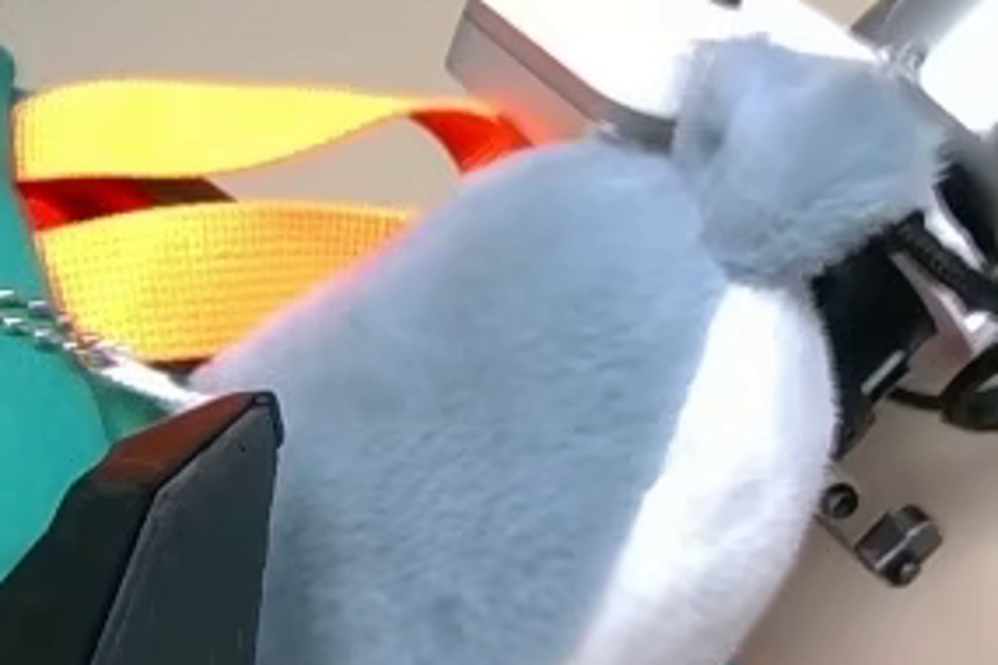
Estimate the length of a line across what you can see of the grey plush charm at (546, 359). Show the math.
Real size: about 5.9 cm
Edges: (438, 211), (747, 635)
Size in the image = sqrt((747 - 438)^2 + (635 - 211)^2) = 525 px
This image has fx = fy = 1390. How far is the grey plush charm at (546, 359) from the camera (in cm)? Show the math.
Distance = focal length * real size / size in the image = 1390 * 5.9 / 525 = 15.6 cm
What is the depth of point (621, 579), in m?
0.14
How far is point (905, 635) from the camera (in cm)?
35.4
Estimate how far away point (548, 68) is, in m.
0.20
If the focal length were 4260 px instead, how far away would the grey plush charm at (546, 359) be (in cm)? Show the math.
Distance = focal length * real size / size in the image = 4260 * 5.9 / 525 = 47.9 cm
